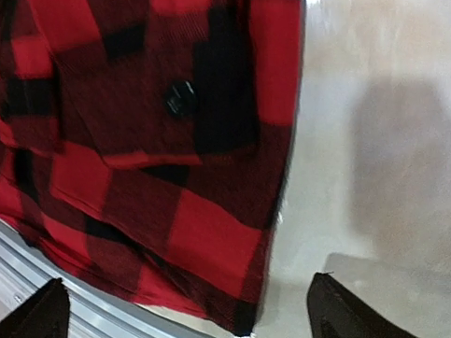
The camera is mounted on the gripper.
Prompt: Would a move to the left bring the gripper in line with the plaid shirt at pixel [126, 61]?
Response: yes

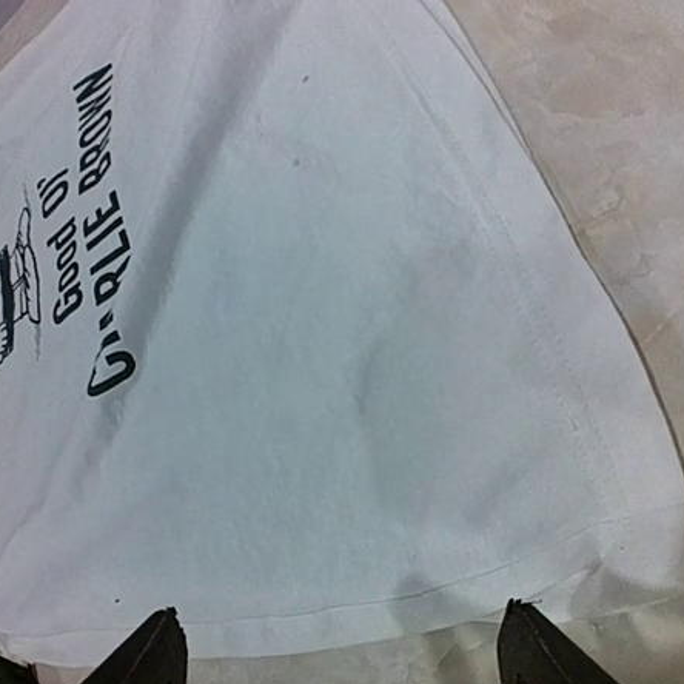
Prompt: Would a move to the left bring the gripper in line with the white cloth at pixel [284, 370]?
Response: yes

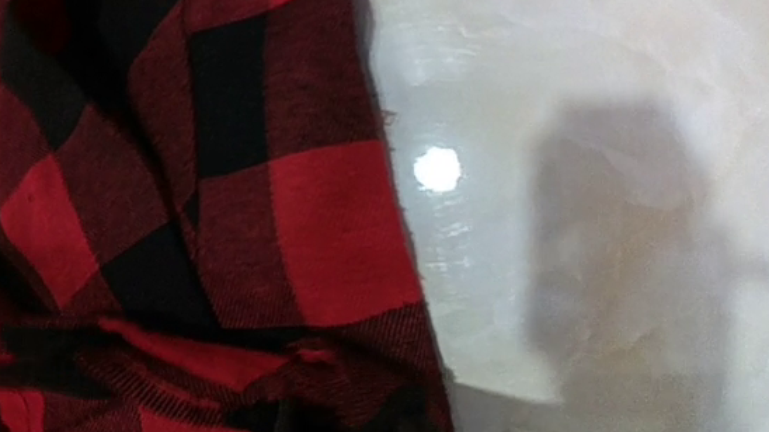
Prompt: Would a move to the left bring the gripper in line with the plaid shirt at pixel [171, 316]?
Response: yes

